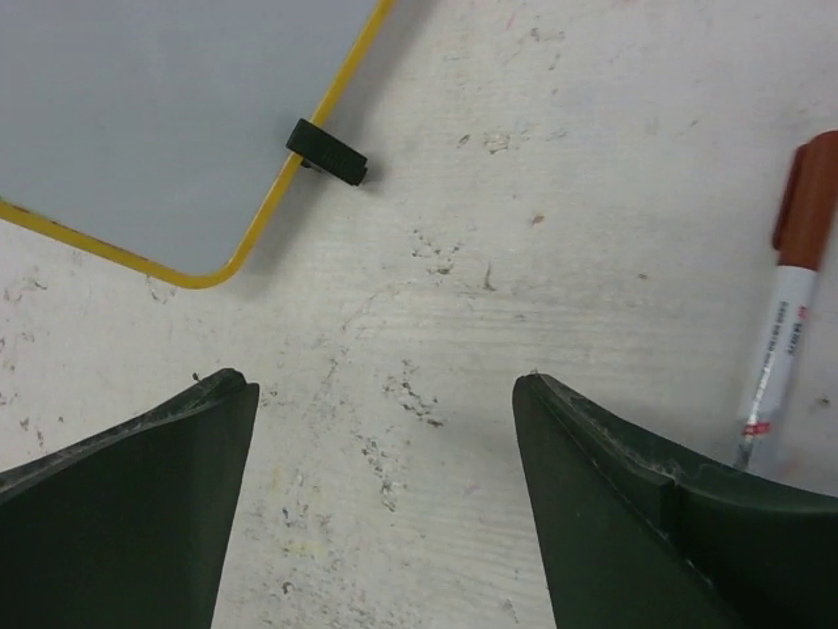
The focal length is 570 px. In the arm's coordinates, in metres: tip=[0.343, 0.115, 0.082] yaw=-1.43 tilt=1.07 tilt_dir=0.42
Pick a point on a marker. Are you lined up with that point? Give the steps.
Marker: at (820, 164)
Spot straight below the gripper: (473, 386)
Gap right in the image: about 0.112 m
Gap up in the image: about 0.064 m
Image right, in the arm's axes = (cos(yaw), sin(yaw)) = (cos(-1.43), sin(-1.43)) = (0.140, -0.990)
Image up, in the arm's axes = (-sin(yaw), cos(yaw)) = (0.990, 0.140)
Move = gap right * image right + gap up * image up = 0.112 * (0.140, -0.990) + 0.064 * (0.990, 0.140) = (0.079, -0.102) m
New position = tip + move = (0.343, 0.115) + (0.079, -0.102) = (0.422, 0.013) m
Length of the move = sqrt(0.079^2 + (-0.102)^2) = 0.129 m
Lined up (within 0.02 m)? 0.129 >= 0.02, so no
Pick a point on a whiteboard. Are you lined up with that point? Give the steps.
Whiteboard: at (98, 114)
Spot straight below the gripper: (473, 386)
Gap right in the image: about -0.107 m
Gap up in the image: about 0.094 m
Image right, in the arm's axes = (cos(yaw), sin(yaw)) = (cos(-1.43), sin(-1.43)) = (0.140, -0.990)
Image up, in the arm's axes = (-sin(yaw), cos(yaw)) = (0.990, 0.140)
Move = gap right * image right + gap up * image up = -0.107 * (0.140, -0.990) + 0.094 * (0.990, 0.140) = (0.078, 0.119) m
New position = tip + move = (0.343, 0.115) + (0.078, 0.119) = (0.421, 0.234) m
Length of the move = sqrt(0.078^2 + 0.119^2) = 0.142 m
Lined up (within 0.02 m)? 0.142 >= 0.02, so no
